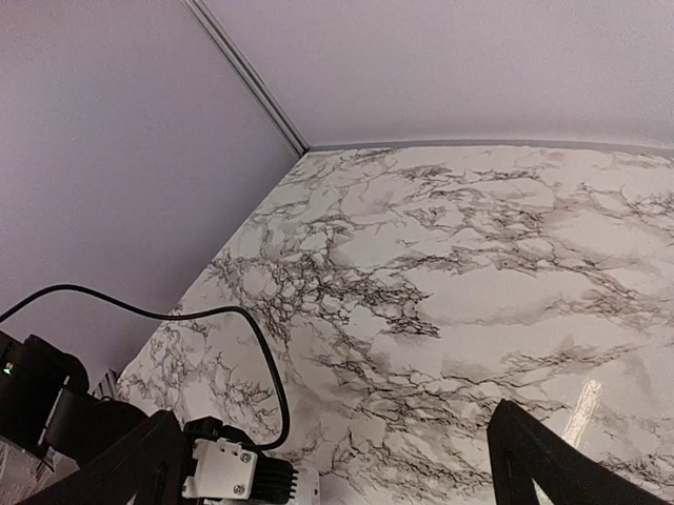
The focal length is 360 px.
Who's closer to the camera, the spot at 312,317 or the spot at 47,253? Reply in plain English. The spot at 312,317 is closest.
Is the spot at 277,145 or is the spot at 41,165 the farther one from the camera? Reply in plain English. The spot at 277,145 is more distant.
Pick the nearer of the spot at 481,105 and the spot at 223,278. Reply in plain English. That's the spot at 481,105.
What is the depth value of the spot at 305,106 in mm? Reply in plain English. Estimated at 792 mm.
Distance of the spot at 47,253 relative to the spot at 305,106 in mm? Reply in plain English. I get 646 mm.
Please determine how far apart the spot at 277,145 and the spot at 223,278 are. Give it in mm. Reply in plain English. I get 398 mm.
